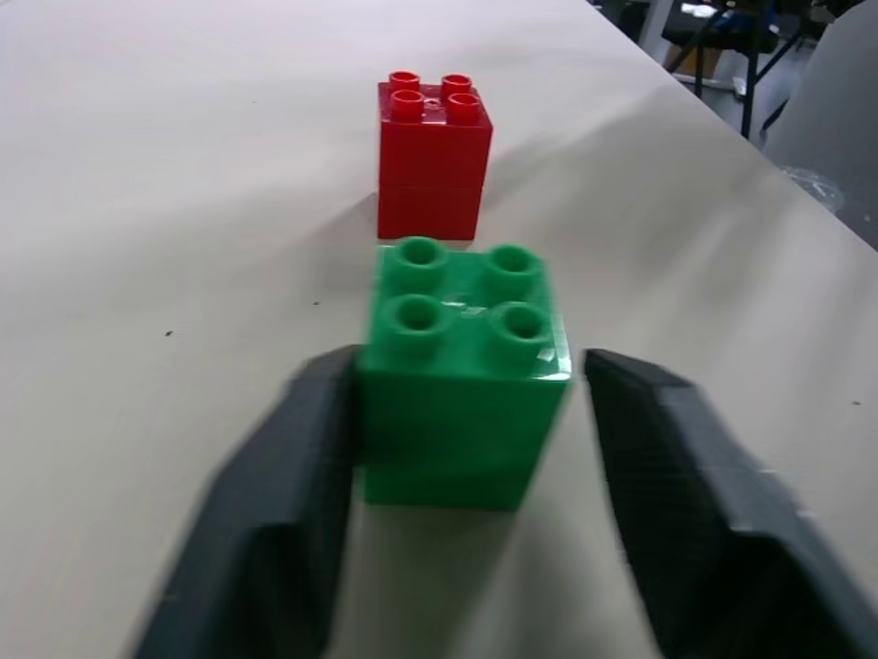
Does the green cube measure wider than 7 cm across? -> No.
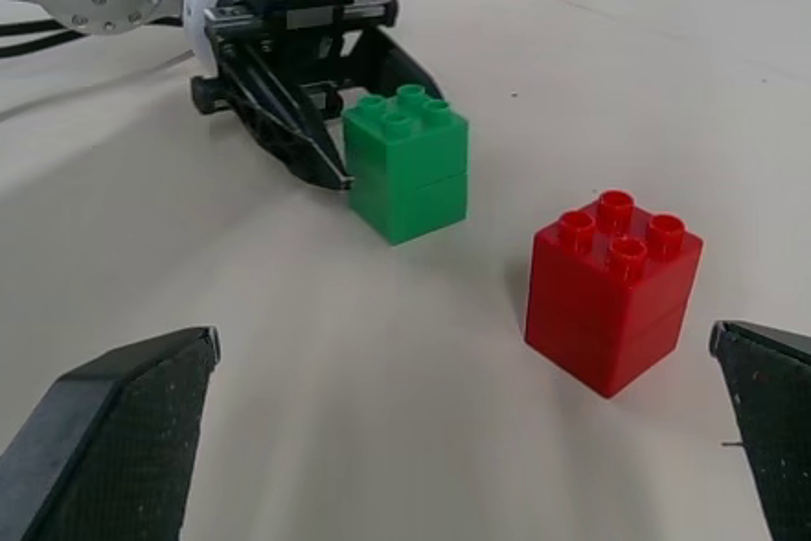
Does the red cube measure wider than 2 cm across? -> Yes.
